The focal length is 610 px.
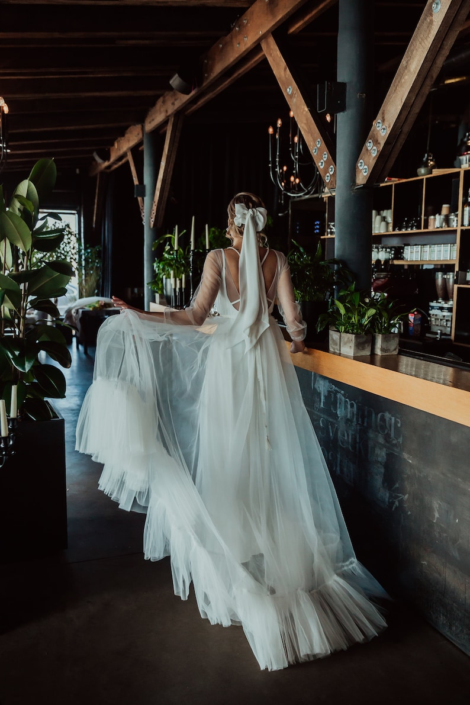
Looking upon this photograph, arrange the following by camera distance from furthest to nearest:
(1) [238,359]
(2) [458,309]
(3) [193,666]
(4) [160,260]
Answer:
(4) [160,260], (2) [458,309], (1) [238,359], (3) [193,666]

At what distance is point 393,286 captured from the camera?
223 inches

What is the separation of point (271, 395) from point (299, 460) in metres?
0.31

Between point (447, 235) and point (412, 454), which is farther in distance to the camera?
point (447, 235)

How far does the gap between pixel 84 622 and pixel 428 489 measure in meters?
1.50

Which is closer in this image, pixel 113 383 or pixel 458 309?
pixel 113 383

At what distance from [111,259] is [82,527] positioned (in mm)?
8832

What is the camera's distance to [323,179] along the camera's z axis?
3721 mm

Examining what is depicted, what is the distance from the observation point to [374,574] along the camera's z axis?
283cm

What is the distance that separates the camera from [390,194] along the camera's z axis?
6.58 meters

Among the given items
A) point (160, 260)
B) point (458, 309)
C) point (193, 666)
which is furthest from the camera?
point (160, 260)

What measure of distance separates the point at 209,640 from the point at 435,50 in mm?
2733

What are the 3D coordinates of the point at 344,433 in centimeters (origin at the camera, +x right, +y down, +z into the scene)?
(55, 40, 305)

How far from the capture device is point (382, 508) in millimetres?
2738

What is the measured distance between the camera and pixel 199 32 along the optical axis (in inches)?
188

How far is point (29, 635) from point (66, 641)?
0.53ft

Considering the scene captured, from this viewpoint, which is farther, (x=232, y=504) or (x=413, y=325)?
(x=413, y=325)

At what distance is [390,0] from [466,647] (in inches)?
174

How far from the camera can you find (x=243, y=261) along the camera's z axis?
8.86 ft

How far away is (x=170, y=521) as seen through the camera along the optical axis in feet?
8.90

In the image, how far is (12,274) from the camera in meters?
2.86

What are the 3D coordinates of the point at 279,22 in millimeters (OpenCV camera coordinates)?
(287, -2151, 3945)

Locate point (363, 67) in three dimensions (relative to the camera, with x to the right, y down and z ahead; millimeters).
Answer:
(710, -1581, 3357)
